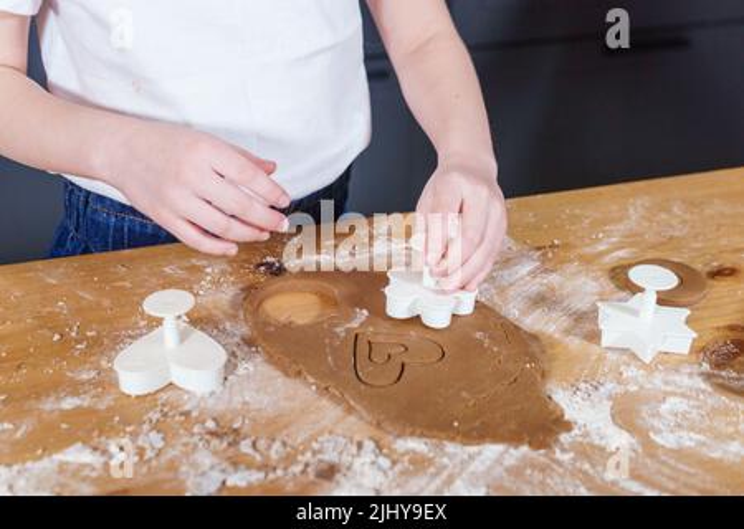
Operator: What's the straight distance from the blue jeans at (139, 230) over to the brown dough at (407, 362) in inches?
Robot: 11.2 in.
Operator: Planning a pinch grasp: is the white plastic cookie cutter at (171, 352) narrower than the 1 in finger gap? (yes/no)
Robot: No.
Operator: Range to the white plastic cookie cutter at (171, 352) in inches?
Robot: 36.0 in.
